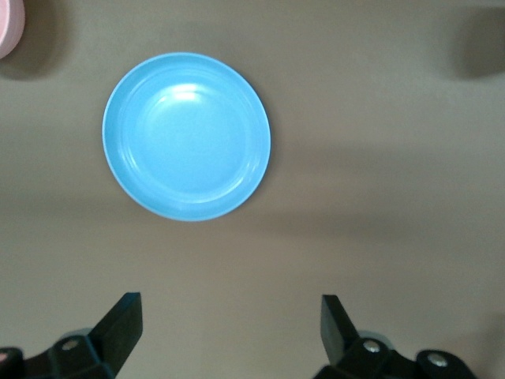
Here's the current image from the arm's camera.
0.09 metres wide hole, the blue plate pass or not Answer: No
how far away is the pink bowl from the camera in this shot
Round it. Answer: ~0.31 metres
